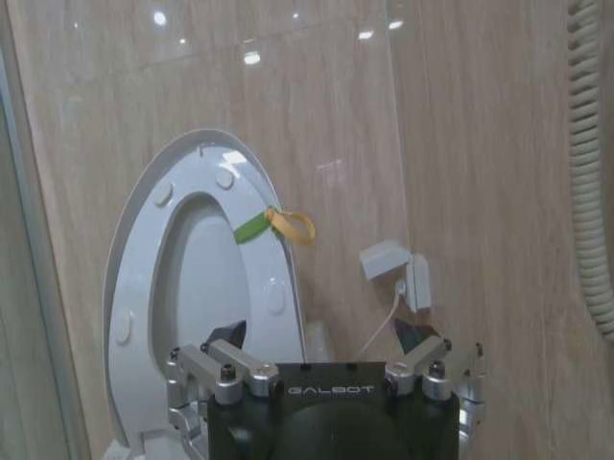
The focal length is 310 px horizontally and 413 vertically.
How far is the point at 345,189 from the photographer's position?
850 mm

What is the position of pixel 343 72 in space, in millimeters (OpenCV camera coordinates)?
(91, -336, 842)

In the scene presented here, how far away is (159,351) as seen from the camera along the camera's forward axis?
1.976 feet

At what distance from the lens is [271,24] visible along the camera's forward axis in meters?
0.85

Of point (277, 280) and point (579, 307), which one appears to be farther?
point (277, 280)

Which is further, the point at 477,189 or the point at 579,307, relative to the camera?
the point at 477,189

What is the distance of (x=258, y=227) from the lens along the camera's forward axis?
564 mm

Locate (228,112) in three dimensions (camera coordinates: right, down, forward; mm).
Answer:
(-231, -262, 872)

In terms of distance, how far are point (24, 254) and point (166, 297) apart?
58.7 centimetres

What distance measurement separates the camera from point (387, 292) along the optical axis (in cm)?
84.3

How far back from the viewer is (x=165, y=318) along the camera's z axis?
615 millimetres

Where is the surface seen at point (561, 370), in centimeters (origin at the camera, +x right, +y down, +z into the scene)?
(26.3, 10.6, 32.0)

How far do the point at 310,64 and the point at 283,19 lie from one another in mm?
120

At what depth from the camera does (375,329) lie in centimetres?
84.8

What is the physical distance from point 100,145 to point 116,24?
0.855ft

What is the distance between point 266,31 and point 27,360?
37.87 inches

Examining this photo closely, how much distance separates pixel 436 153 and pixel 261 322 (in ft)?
1.37

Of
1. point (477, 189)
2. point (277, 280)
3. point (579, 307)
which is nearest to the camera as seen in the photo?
point (579, 307)

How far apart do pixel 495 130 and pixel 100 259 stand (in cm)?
101.2

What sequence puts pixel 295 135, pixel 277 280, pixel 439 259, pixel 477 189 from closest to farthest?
pixel 477 189, pixel 277 280, pixel 439 259, pixel 295 135

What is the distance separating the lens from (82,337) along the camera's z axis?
2.989 ft

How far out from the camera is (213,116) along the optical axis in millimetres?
876

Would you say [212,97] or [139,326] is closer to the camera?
[139,326]
